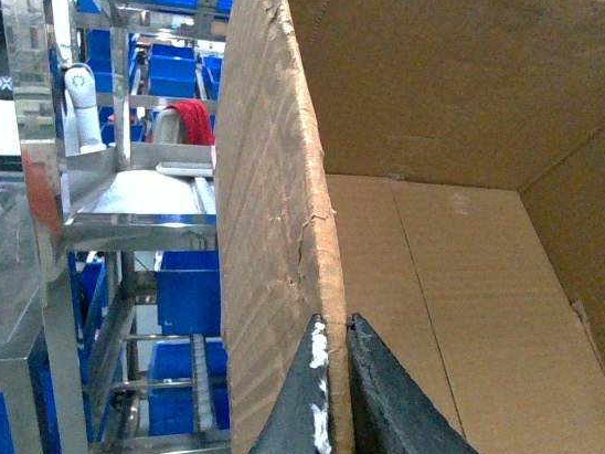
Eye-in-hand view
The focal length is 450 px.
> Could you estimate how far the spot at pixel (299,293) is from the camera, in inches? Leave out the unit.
4.4
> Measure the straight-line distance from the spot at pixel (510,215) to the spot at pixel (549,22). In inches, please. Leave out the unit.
7.4
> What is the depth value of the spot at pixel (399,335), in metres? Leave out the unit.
0.318
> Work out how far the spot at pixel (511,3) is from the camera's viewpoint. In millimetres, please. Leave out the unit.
264
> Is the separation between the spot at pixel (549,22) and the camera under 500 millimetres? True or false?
True
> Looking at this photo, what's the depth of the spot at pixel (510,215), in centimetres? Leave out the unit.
42.0
